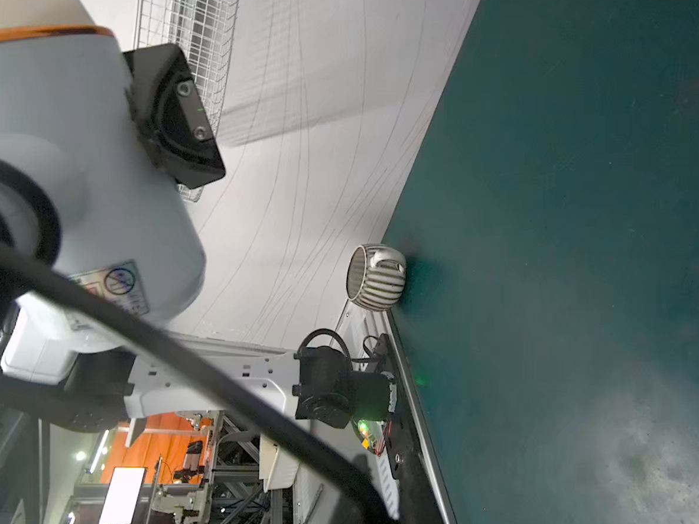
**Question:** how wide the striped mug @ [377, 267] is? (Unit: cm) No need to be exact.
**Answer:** Approximately 10 centimetres

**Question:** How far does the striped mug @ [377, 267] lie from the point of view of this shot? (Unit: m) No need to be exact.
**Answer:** Approximately 0.61 metres

